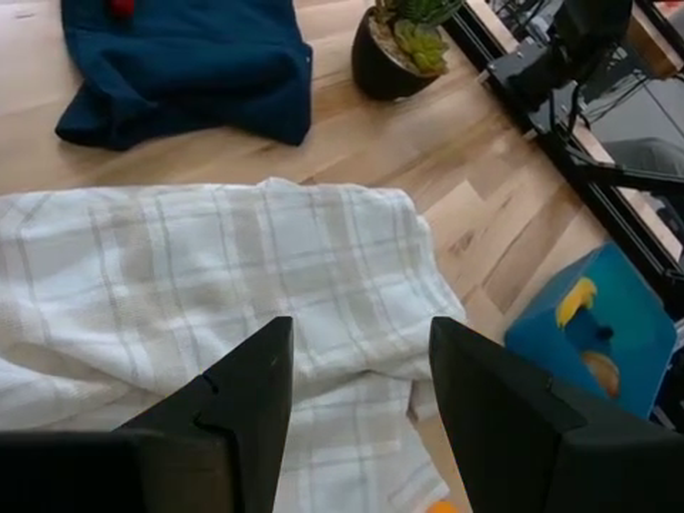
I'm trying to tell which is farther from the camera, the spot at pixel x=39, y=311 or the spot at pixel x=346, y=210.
Of the spot at pixel x=39, y=311 and the spot at pixel x=346, y=210, the camera is farther from the spot at pixel x=346, y=210.
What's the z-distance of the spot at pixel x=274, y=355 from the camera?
The spot at pixel x=274, y=355 appears at a camera distance of 3.2 in.
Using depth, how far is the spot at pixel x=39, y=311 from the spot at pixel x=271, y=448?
The spot at pixel x=39, y=311 and the spot at pixel x=271, y=448 sit about 8.5 in from each other.
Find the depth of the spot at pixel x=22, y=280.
The camera is separated from the spot at pixel x=22, y=280 by 9.6 in.
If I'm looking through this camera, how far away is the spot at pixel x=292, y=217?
In camera coordinates, the spot at pixel x=292, y=217 has a depth of 13.6 in.
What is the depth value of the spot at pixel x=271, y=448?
Measured from the camera, the spot at pixel x=271, y=448 is 3.1 in away.
